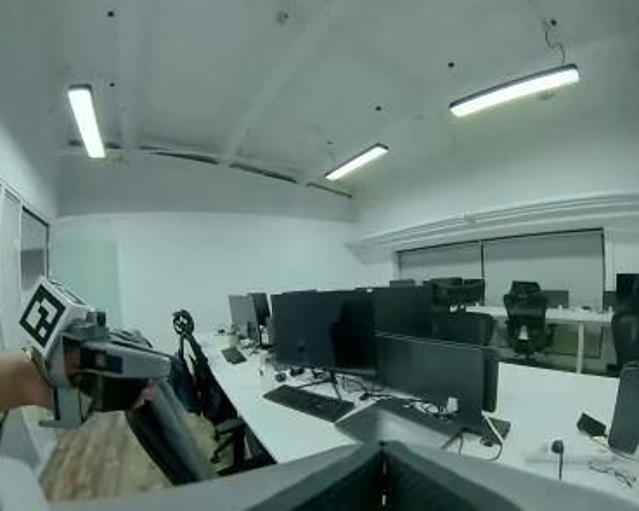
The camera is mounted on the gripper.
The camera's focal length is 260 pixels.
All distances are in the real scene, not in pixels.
- How much is the distance from the point at (376,189) to the point at (492,243)?
- Straight line: 2.58 m.
- what is distance of the point at (376,189) to the camera
- That's 5.31 m.
- What's the distance from my viewpoint to the point at (402,250)?
- Roughly 5.16 m from the viewpoint.
